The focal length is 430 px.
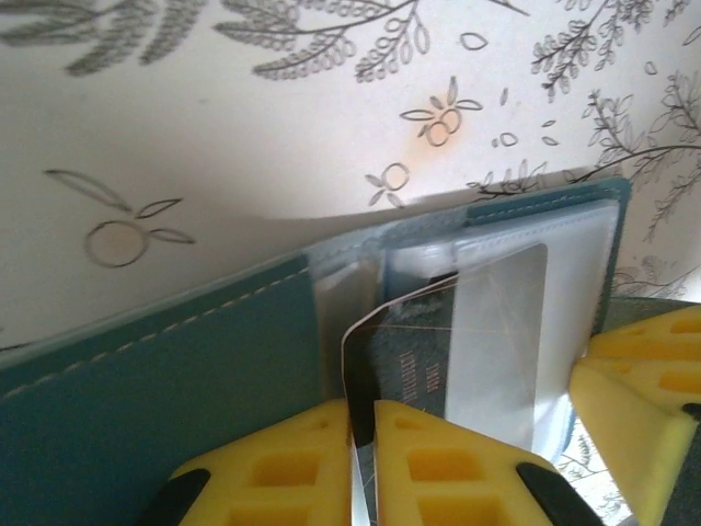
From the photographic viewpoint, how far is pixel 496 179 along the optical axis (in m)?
0.100

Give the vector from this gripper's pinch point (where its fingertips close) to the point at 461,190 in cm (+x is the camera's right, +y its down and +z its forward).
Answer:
(2.3, -5.1, 0.3)

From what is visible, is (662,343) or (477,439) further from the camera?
(662,343)

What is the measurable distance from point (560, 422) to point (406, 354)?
3.15 inches

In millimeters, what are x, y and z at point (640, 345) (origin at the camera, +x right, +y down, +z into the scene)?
(83, 24, 123)

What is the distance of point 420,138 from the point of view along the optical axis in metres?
0.087

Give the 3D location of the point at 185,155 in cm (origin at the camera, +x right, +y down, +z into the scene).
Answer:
(-2.7, -1.7, 6.8)

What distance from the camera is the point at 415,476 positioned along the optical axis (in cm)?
7.1

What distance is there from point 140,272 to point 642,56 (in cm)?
12.8

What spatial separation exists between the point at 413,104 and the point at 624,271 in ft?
0.339

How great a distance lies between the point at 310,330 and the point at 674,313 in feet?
0.389

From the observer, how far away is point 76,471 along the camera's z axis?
6.3cm

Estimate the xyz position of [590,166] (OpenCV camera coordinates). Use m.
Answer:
(0.064, -0.026, 0.114)

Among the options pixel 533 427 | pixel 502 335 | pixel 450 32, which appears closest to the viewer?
pixel 450 32

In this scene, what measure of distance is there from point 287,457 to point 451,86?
0.076m

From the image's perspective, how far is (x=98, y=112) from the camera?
2.39 inches

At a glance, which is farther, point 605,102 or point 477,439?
point 605,102

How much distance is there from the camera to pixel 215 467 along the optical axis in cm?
6.4

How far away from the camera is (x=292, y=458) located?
0.231 ft

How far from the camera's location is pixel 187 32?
62 millimetres

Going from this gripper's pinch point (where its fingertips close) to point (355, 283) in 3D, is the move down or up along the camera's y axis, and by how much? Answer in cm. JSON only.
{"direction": "up", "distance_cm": 3.0}

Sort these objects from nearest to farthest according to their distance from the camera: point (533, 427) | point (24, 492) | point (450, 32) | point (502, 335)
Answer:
point (24, 492), point (450, 32), point (502, 335), point (533, 427)

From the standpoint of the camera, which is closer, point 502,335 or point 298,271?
point 298,271

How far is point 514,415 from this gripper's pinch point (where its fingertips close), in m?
0.051

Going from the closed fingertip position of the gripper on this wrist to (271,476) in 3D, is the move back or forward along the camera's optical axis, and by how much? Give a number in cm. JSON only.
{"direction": "back", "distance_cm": 2.3}

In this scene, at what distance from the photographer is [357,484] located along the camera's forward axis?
0.095 m

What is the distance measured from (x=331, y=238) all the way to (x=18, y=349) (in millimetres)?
55
